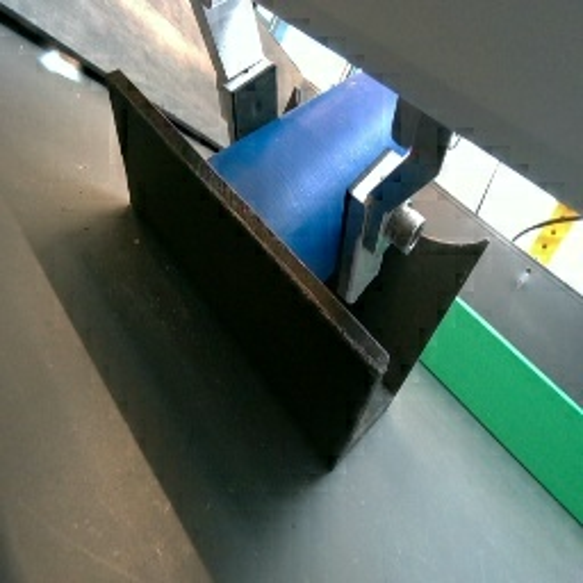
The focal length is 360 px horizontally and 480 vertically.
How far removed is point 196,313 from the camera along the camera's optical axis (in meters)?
0.13

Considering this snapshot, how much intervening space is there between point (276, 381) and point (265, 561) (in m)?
0.05

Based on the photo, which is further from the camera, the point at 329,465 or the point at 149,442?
the point at 329,465

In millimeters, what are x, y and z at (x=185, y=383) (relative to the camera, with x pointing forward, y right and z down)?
(96, -27, 19)

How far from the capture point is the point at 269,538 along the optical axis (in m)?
0.08

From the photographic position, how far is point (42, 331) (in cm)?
7.8

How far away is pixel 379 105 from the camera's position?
137 millimetres

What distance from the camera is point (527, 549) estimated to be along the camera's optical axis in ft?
0.53

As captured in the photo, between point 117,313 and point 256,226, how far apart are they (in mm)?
43

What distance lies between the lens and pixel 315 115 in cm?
12.7

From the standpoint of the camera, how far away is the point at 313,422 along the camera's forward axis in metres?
0.11

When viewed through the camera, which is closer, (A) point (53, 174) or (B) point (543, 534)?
(A) point (53, 174)

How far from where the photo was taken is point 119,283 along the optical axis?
11.0 cm

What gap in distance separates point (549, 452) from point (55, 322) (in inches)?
12.67

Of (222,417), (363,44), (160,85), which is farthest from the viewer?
(160,85)

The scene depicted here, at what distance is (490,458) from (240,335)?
0.651 feet

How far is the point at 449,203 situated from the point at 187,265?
54.2 cm

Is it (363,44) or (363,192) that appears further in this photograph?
(363,192)

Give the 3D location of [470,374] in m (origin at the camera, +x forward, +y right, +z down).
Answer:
(0.288, 0.151, 0.051)

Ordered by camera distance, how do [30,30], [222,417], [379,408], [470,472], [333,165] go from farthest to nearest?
[30,30] → [470,472] → [379,408] → [333,165] → [222,417]

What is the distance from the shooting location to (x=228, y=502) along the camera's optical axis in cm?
7.7

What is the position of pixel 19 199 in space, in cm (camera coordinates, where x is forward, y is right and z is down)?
(10.8, -8.2, -2.1)

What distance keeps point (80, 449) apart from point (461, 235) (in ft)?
1.94
